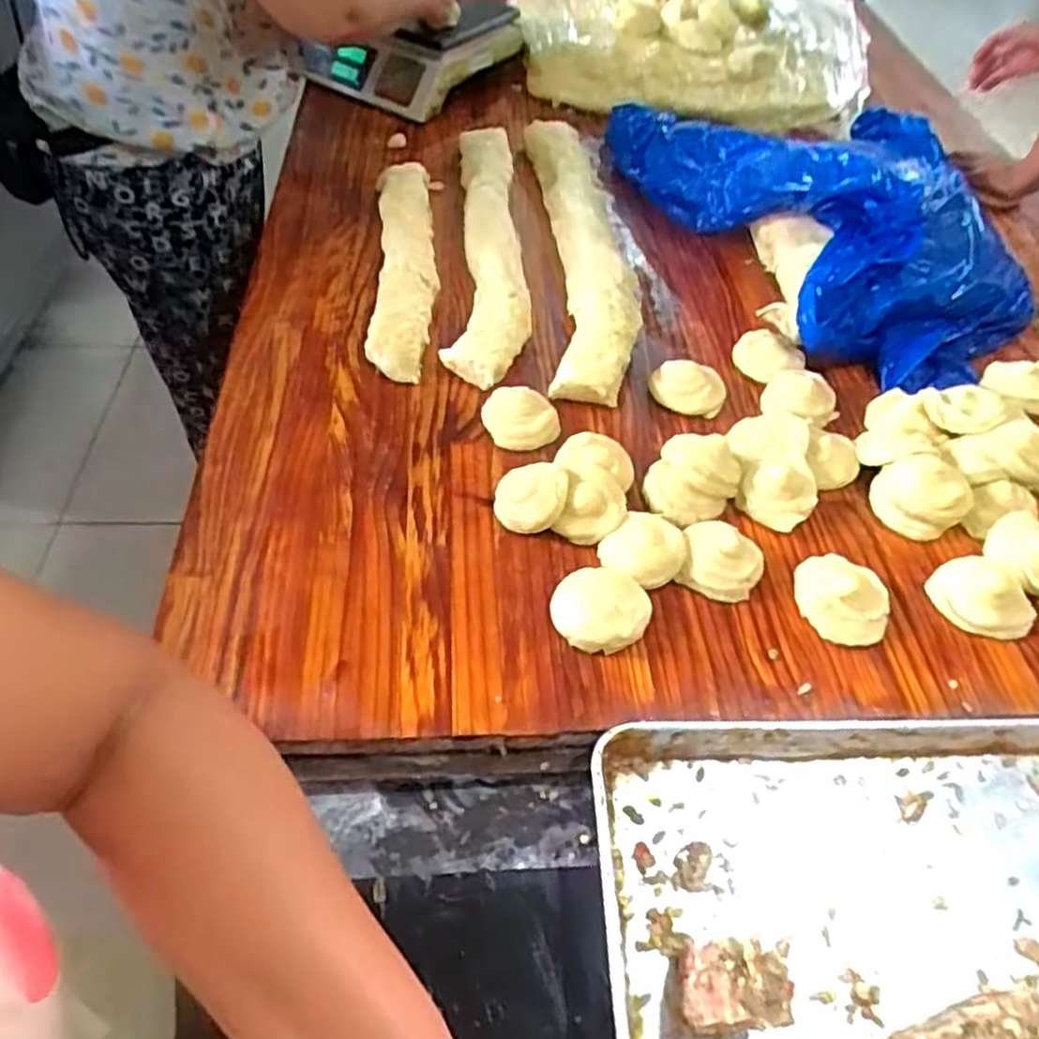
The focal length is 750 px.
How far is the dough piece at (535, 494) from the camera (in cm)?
73.6
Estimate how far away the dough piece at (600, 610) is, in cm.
66.2
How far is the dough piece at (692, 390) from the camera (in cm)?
86.5
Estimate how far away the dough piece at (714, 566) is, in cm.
70.4
